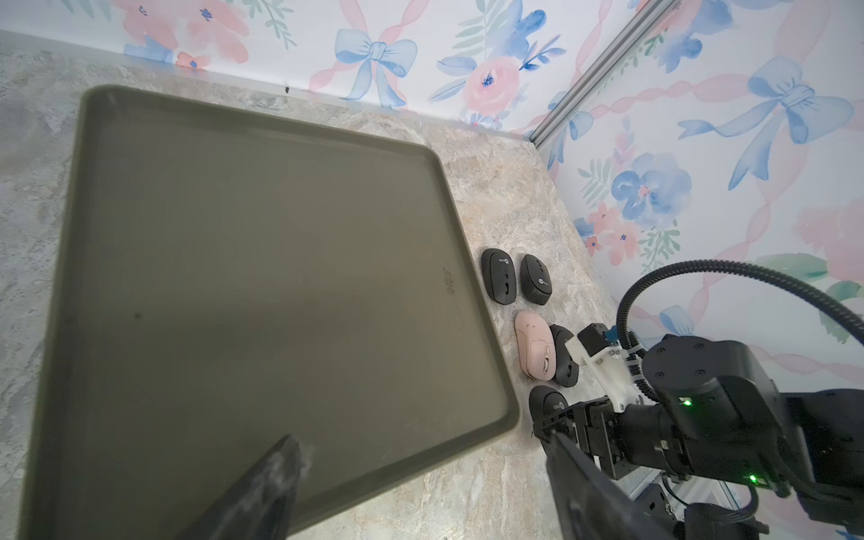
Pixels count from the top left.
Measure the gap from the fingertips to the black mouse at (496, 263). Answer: I'd put it at 44.5 centimetres.
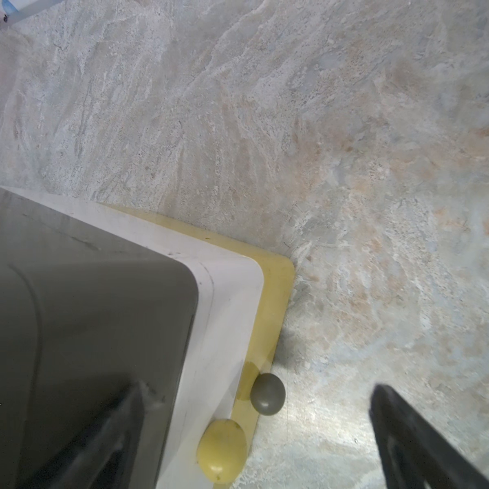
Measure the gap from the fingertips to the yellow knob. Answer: I'd put it at 9.1 centimetres.
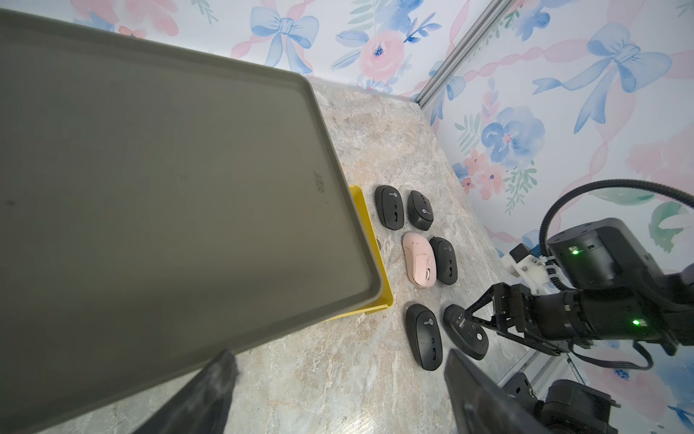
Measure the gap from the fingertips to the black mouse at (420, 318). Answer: I'd put it at 35.7 centimetres.
